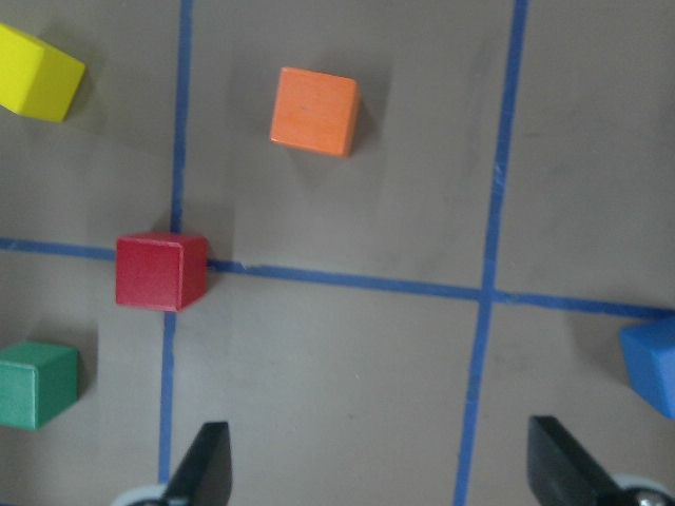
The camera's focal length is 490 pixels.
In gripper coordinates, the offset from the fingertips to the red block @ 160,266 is 138 mm left, 32 mm up and 185 mm forward.
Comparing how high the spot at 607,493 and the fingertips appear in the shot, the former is lower.
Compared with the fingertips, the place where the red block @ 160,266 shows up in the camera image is higher.
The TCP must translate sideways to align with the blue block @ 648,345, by 195 mm right.
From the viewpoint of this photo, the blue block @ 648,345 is 327 mm away.
